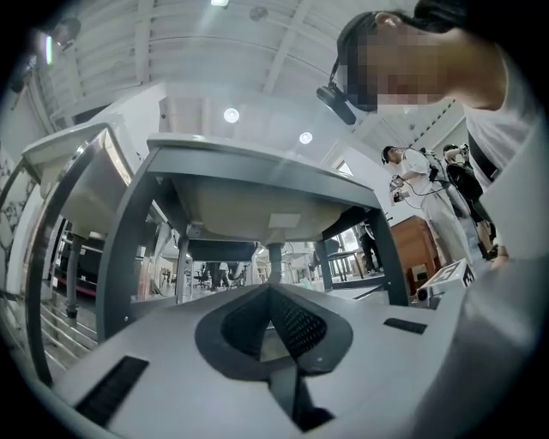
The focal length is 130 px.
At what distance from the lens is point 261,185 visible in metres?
0.239

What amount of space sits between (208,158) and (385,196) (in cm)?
442.1

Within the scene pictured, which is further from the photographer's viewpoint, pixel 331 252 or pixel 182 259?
pixel 331 252

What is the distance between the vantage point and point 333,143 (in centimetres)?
455.7

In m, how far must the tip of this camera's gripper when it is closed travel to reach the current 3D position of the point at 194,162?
0.237

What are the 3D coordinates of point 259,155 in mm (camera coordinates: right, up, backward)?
(-25, 137, -264)

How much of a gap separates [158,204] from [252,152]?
248mm

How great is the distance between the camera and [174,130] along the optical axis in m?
4.041

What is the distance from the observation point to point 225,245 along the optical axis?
82.1cm

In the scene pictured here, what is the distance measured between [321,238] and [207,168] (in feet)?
2.015

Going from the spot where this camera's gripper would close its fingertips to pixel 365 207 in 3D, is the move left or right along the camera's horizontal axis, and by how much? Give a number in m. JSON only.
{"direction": "right", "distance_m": 0.283}

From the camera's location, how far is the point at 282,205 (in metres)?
0.312

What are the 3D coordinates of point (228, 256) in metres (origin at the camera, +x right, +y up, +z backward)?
(-0.324, -0.296, -0.933)

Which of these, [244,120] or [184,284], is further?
[244,120]

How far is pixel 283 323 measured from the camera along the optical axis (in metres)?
0.071

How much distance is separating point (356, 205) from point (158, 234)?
696mm

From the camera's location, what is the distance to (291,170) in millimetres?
281

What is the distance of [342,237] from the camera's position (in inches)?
191.53

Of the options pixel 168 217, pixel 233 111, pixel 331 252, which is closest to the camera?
pixel 168 217

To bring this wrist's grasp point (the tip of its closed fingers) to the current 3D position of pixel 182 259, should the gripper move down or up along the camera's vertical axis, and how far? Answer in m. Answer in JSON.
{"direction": "down", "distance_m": 0.099}

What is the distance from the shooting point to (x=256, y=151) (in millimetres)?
260

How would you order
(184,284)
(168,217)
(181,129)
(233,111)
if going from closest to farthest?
1. (168,217)
2. (184,284)
3. (233,111)
4. (181,129)

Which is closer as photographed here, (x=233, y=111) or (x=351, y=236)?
(x=233, y=111)

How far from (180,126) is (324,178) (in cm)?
647.2

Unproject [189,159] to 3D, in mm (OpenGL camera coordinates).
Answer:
(-154, 111, -206)

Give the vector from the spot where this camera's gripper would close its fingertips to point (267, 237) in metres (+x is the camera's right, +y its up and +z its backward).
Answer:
(-0.020, -0.005, -0.267)

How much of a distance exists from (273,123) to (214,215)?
4.874 m
